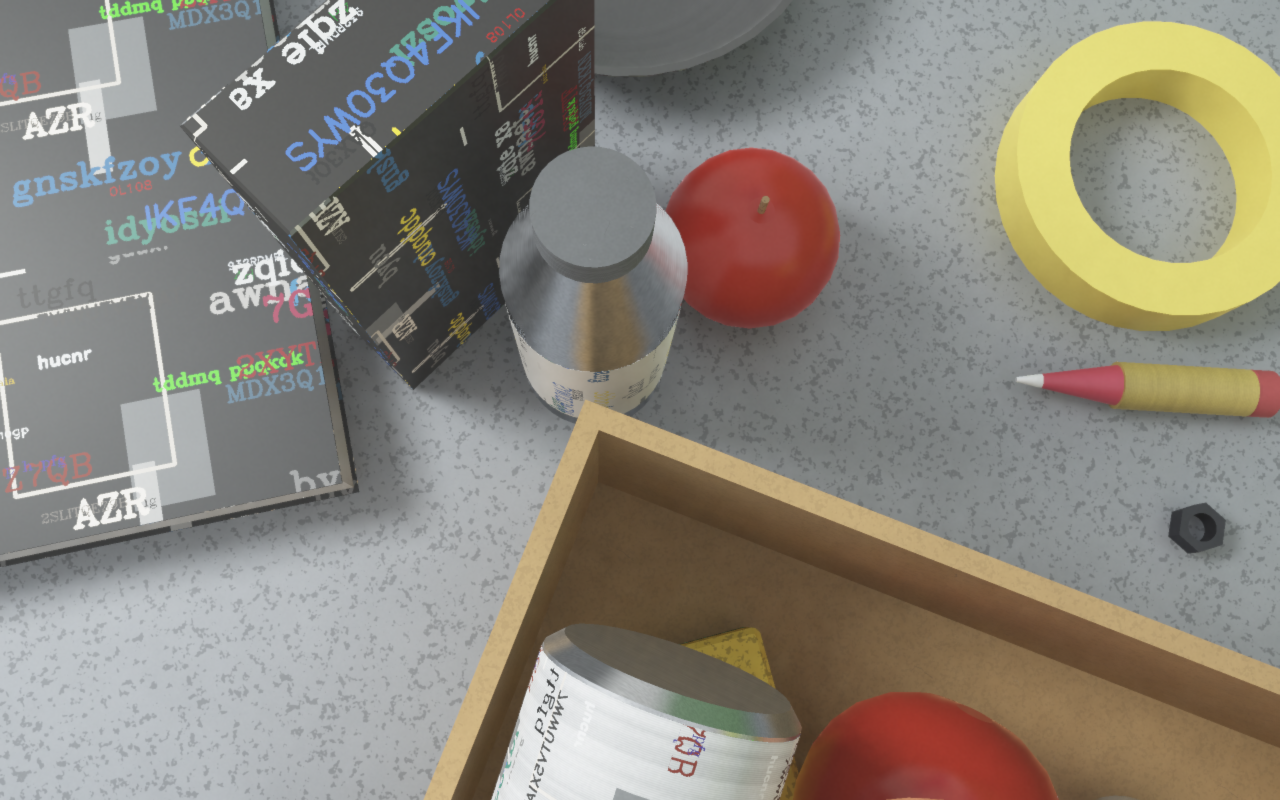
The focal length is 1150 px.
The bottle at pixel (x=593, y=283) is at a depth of 286mm.
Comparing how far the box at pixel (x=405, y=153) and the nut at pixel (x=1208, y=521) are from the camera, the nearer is the box.
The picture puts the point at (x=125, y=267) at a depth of 397mm.
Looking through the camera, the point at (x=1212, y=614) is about 417mm away.
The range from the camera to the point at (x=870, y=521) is 298mm.
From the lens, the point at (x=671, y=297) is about 311mm away.
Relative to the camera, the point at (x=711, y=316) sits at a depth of 402mm.
